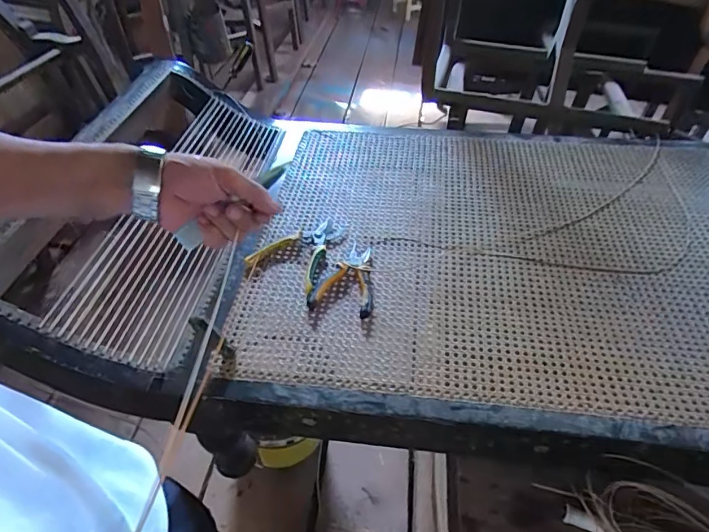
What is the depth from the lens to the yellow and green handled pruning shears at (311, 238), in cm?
83.5
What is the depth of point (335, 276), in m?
0.770
